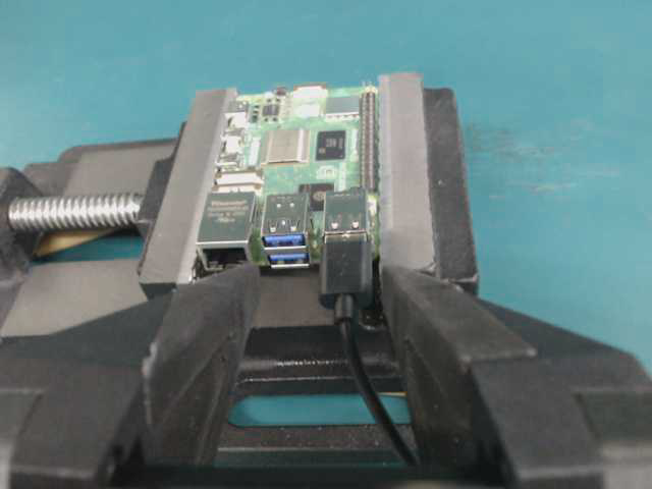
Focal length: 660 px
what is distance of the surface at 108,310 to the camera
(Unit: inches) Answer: About 9.0 in
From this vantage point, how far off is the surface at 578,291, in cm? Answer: About 24.4 cm
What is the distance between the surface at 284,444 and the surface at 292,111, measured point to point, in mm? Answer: About 121 mm
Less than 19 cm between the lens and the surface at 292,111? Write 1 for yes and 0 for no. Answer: 0
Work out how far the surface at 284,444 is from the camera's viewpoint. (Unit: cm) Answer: About 20.9 cm
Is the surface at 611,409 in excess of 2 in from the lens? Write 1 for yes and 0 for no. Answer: 1
